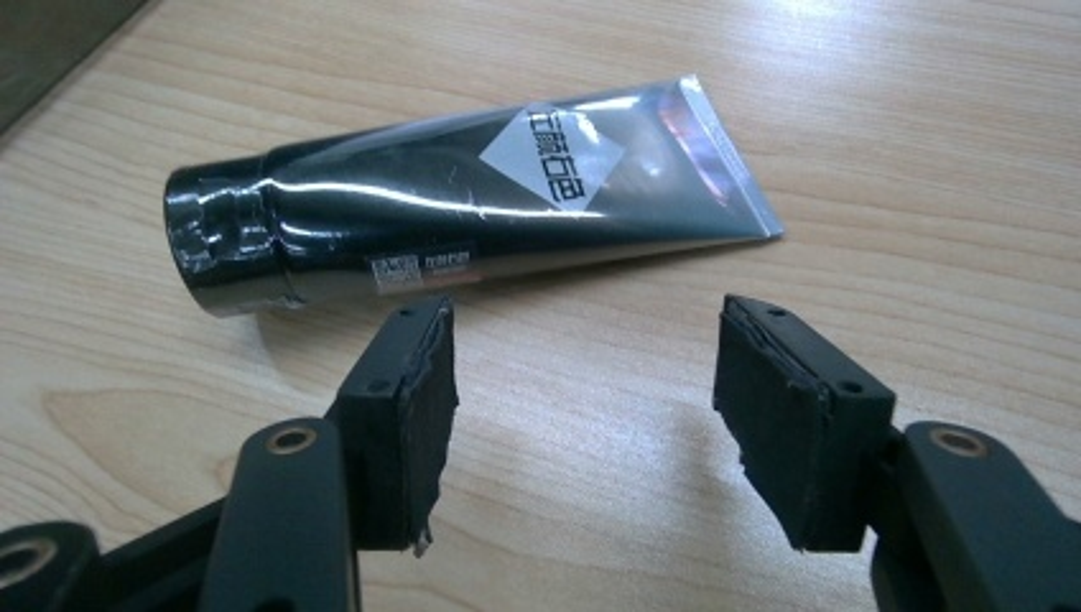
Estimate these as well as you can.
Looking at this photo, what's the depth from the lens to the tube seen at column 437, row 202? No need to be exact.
Close to 13 cm.
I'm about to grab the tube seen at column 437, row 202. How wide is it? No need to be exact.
It measures about 4 cm.
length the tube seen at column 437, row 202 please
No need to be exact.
About 15 cm.
